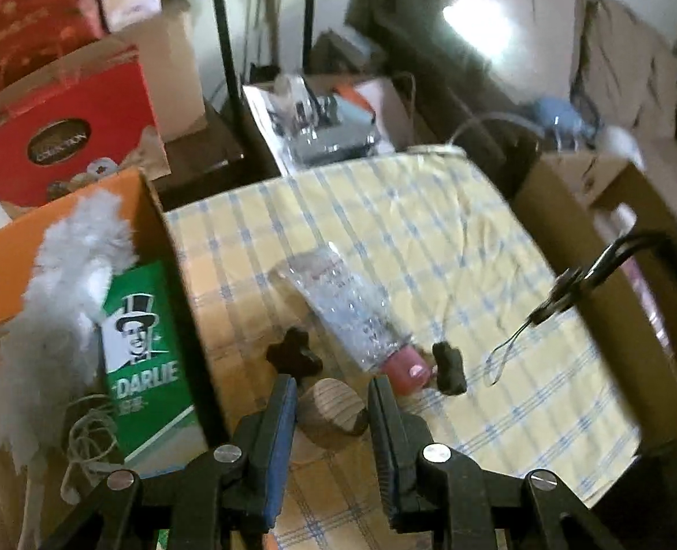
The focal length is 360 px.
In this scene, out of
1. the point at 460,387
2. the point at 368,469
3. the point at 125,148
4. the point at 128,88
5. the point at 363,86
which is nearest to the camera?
the point at 368,469

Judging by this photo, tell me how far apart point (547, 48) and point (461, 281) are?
3.173ft

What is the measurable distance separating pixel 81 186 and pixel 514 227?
2.133 ft

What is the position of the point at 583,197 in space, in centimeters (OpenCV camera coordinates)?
(37.8, -12.7, 44.9)

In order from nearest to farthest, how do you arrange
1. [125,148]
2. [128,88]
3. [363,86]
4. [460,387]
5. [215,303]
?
1. [460,387]
2. [215,303]
3. [128,88]
4. [125,148]
5. [363,86]

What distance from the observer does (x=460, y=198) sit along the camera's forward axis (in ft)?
1.172

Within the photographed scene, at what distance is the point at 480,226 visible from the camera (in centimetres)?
34.0

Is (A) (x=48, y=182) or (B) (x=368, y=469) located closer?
(B) (x=368, y=469)

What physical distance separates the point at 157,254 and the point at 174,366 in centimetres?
10.6

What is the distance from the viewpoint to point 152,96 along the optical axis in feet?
1.689

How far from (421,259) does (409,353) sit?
10.4 centimetres

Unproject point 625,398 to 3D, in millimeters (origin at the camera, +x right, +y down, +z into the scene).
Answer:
(289, 117, 255)

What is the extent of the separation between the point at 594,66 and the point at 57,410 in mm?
1588

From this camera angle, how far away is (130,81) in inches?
15.76

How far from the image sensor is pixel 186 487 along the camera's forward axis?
0.062 meters

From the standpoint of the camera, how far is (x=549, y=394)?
25.5 cm

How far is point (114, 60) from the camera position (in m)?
0.380

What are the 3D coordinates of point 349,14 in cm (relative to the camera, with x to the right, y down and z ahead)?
(3.9, -80.3, 87.9)

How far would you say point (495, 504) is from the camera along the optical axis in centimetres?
6.1

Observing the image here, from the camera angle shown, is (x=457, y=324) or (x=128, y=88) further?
(x=128, y=88)

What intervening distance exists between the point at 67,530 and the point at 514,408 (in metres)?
0.290

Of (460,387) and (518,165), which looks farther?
(518,165)

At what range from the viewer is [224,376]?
9.49 inches
